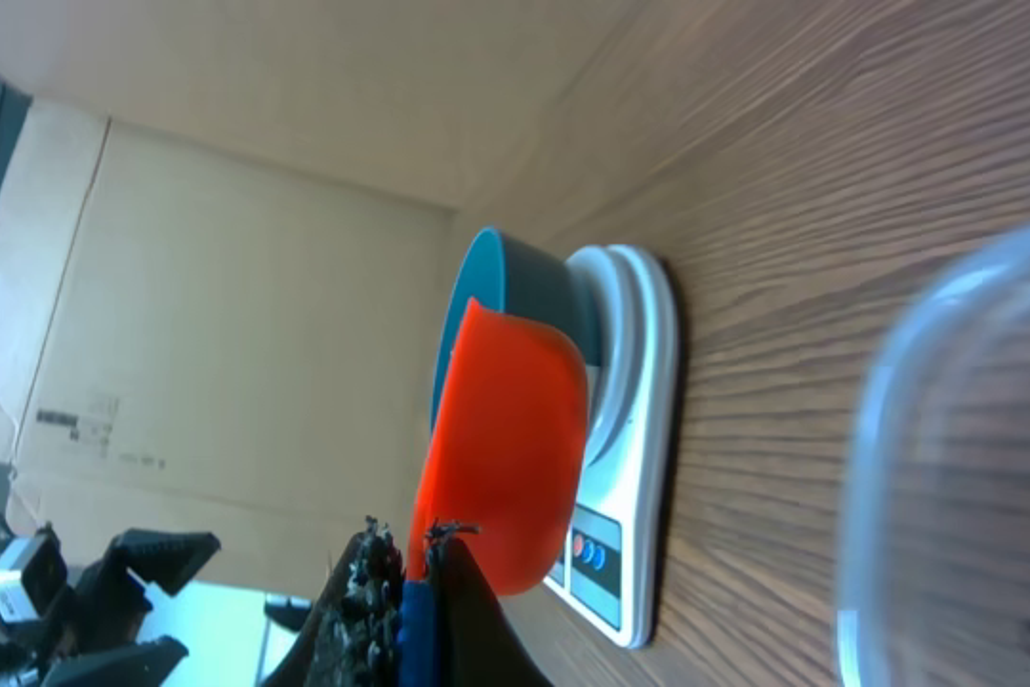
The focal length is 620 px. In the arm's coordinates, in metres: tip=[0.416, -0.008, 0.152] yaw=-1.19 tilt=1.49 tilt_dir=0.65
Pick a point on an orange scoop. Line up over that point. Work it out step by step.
Orange scoop: at (502, 464)
Going straight down, the gripper lands: right of the image
Error right in the image ≈ 0.000 m
Error up in the image ≈ 0.022 m
Image right, in the arm's axes = (cos(yaw), sin(yaw)) = (cos(-1.19), sin(-1.19)) = (0.372, -0.928)
Image up, in the arm's axes = (-sin(yaw), cos(yaw)) = (0.928, 0.372)
Move = error right × image right + error up × image up = 0.000 × (0.372, -0.928) + 0.022 × (0.928, 0.372) = (0.020, 0.008) m
New position = tip + move = (0.416, -0.008) + (0.020, 0.008) = (0.436, 0.000) m
Distance to move = √(0.020² + 0.008²) = 0.022 m
Lined up before moving (within 0.02 m)? 0.022 ≥ 0.02, so no
